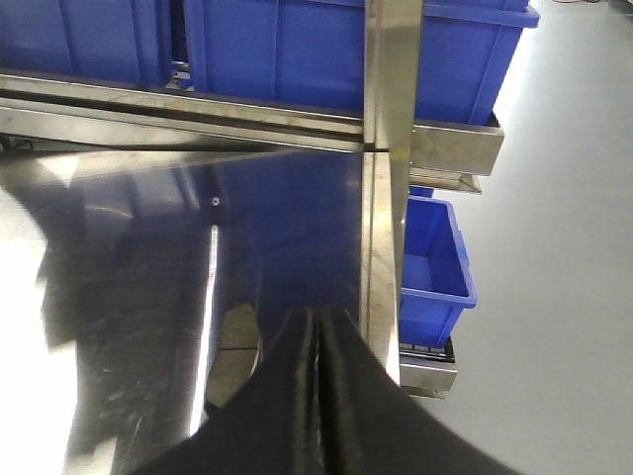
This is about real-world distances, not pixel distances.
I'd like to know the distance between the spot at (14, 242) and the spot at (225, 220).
~22 cm

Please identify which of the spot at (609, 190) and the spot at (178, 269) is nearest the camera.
The spot at (178, 269)

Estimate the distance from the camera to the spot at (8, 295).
~46 cm

